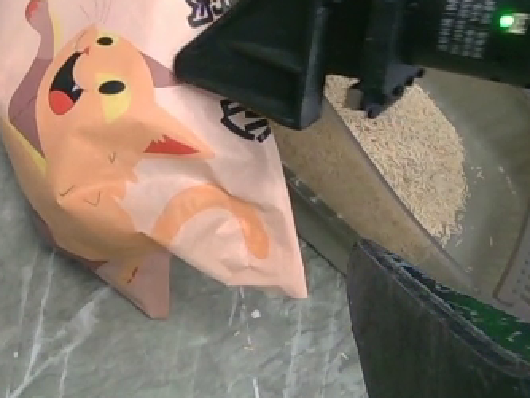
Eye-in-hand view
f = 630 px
- The orange litter bag near (x=142, y=169) stays put while the litter box near (x=518, y=253) is moved to it. Is that move closer to the camera or farther from the camera?
- closer
- In the photo, does the orange litter bag near (x=142, y=169) need to be moved right or left to come in line with the stationary gripper?
- right
- In relation to the litter box near (x=518, y=253), is the orange litter bag near (x=142, y=169) right or left in the image?
- left
- To get to the orange litter bag near (x=142, y=169), what vertical direction in the photo does the litter box near (x=518, y=253) need to move in?
- up
